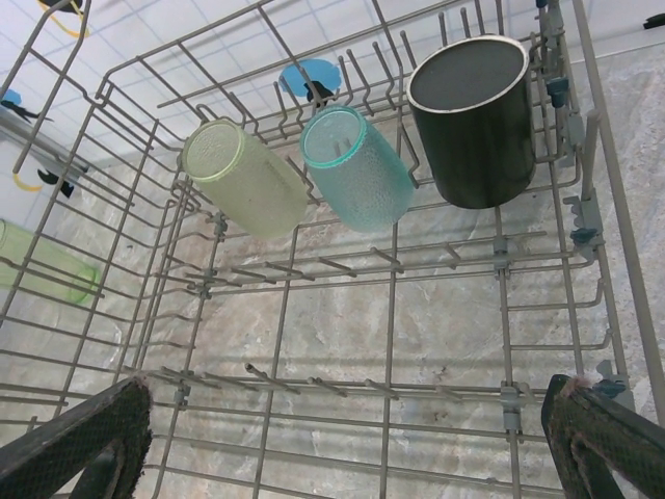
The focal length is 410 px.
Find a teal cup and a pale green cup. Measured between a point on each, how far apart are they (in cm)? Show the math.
Teal cup: at (357, 183), depth ≈ 31.4 cm
Pale green cup: at (249, 177), depth ≈ 34.0 cm
Difference across the image ≈ 8.9 cm
Depth difference = 34.0 − 31.4 = 2.6 cm
Total distance = √(difference across the image² + depth difference²) = √(8.9² + 2.6²) = 9.3 cm
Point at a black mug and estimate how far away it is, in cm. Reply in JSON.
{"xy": [479, 121], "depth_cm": 25.9}
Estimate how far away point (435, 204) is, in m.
0.399
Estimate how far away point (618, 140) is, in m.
0.349
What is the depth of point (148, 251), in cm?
58.2
